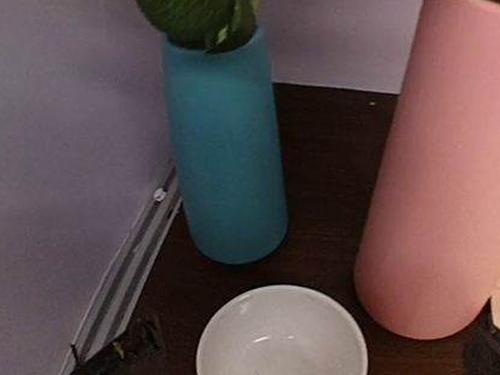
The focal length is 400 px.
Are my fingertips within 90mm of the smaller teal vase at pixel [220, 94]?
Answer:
no
